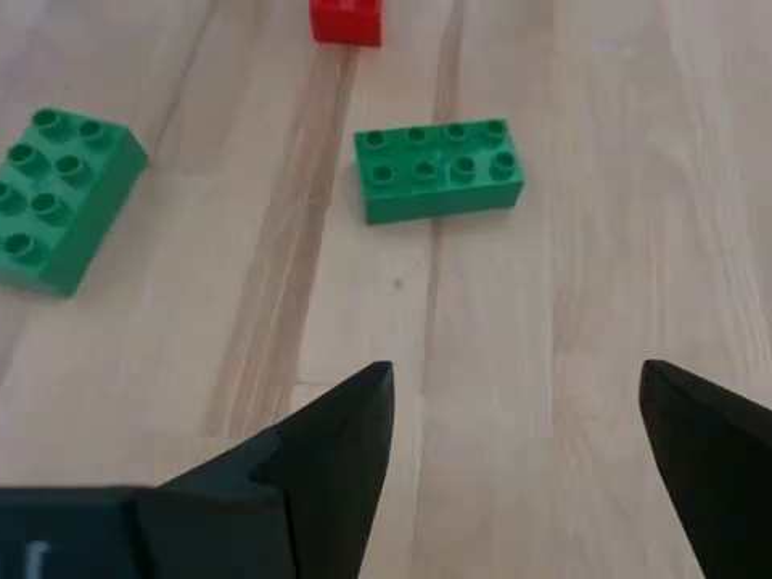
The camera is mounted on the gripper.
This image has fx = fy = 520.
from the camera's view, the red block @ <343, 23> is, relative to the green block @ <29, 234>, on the right.
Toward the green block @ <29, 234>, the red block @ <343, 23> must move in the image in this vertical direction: down.
